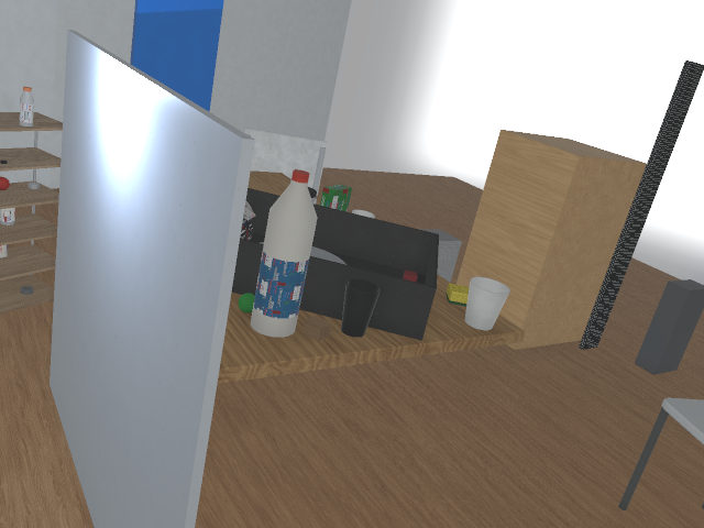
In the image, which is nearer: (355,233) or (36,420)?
(355,233)

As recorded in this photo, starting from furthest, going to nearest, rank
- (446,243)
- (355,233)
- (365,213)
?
(446,243), (365,213), (355,233)

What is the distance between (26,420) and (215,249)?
149.5cm

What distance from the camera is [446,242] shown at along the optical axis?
2934mm

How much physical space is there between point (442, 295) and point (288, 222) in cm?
59.5

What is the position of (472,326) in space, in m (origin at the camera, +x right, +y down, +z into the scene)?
(0.272, 0.141, 1.442)

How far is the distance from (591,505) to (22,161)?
257.8cm

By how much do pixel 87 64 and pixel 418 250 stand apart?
1.00 meters

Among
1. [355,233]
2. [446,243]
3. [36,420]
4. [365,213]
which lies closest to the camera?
[355,233]

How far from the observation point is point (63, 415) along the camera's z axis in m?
2.09

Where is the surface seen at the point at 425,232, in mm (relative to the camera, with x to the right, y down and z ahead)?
(190, -81, 1654)

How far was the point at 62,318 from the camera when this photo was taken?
6.787 ft

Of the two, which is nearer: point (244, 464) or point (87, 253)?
point (87, 253)

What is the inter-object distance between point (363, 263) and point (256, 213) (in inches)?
12.40

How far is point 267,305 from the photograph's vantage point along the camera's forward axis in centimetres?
118.2

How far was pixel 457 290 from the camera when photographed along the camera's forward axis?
1.55 m

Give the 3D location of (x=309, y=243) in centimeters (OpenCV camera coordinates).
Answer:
(-7.7, -3.7, 116.3)

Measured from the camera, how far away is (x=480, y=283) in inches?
58.08

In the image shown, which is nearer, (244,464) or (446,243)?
(244,464)

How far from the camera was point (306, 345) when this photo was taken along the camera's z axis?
119.7 cm

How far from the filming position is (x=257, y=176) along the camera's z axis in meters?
2.32

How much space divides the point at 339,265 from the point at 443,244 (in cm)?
169.9

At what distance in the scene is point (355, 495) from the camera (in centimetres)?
209.2
